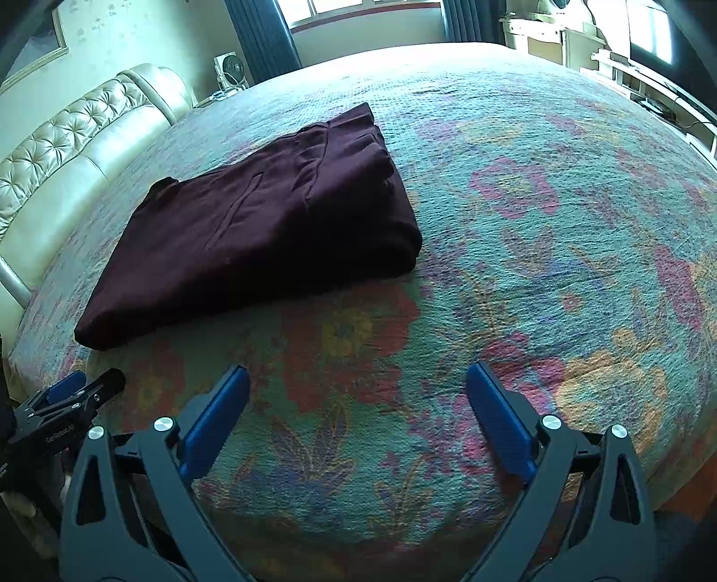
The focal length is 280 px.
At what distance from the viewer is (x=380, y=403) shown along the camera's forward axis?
11.8 cm

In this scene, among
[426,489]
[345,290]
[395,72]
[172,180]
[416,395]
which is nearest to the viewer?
[426,489]

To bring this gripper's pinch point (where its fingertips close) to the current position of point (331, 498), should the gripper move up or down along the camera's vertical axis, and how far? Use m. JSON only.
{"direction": "down", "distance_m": 0.053}

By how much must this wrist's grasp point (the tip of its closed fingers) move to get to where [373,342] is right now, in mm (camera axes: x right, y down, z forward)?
(7, -12, 8)

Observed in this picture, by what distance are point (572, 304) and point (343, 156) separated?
16.5 centimetres

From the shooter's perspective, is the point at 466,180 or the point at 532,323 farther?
the point at 466,180

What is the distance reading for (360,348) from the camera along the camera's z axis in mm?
137

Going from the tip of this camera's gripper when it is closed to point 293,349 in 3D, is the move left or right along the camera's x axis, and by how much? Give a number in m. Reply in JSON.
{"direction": "left", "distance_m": 0.037}

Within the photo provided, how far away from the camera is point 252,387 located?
13.6 cm

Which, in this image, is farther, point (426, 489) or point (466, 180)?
point (466, 180)

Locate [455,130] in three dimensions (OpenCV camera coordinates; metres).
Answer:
(0.109, -0.182, 0.259)

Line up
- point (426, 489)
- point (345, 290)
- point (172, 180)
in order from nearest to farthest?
point (426, 489), point (345, 290), point (172, 180)

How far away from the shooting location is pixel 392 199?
147 mm

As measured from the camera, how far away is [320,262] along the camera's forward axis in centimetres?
15.2

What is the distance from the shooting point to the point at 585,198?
0.525 feet

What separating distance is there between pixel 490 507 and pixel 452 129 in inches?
13.25

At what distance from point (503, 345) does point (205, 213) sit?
0.765 feet

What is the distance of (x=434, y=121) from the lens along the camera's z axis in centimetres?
28.4

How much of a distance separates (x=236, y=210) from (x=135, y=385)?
159 mm

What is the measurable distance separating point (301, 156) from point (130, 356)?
224 mm

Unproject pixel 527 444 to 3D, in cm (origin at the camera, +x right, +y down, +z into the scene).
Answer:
(4.8, 4.3, 5.9)

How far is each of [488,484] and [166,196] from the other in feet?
1.262

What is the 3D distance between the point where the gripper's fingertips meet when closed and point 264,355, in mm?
57

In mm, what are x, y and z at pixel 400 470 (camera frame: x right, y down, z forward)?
(17, 75, 97)

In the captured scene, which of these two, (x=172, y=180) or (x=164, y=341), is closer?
(x=164, y=341)

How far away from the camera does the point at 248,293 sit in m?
0.161

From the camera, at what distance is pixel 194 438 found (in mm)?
61
